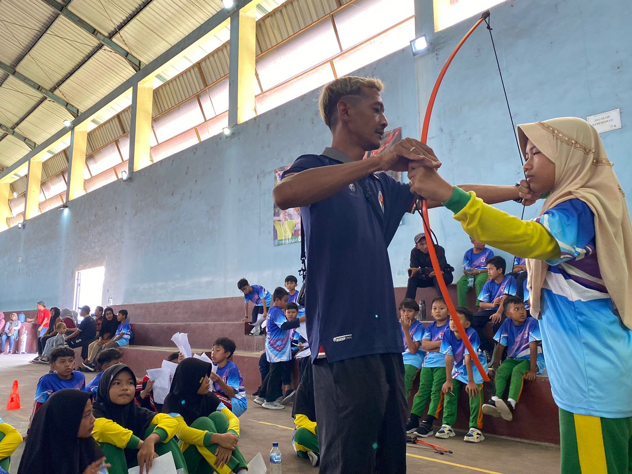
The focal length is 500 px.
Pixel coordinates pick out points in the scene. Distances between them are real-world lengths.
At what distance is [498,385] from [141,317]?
333 inches

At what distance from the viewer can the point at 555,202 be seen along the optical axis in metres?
1.36

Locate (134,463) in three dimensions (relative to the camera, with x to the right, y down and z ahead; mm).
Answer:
(-963, 1206, 2665)

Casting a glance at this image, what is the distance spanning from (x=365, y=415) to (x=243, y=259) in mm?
7668

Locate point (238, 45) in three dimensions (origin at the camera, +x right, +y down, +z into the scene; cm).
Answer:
(-141, -346, 900)

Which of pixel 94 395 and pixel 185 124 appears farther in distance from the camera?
pixel 185 124

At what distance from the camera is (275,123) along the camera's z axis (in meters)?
8.38

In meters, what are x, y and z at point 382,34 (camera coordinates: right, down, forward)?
(1.01, -3.09, 7.68)

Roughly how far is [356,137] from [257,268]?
278 inches

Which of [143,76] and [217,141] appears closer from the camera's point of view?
[217,141]

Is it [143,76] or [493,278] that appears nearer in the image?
[493,278]

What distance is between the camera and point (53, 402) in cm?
224

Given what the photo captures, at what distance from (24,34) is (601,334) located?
13.7m

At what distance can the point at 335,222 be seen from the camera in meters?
1.28

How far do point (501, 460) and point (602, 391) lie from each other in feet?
7.79

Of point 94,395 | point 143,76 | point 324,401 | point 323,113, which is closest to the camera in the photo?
point 324,401

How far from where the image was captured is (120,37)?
10892 mm

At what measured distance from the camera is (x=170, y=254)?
10.4 meters

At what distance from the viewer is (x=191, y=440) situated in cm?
282

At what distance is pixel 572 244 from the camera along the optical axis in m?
1.26

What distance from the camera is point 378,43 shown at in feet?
25.4

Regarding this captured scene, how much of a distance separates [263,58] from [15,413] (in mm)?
7269

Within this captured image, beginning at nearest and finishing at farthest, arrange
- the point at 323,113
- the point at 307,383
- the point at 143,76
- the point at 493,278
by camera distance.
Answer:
the point at 323,113
the point at 307,383
the point at 493,278
the point at 143,76
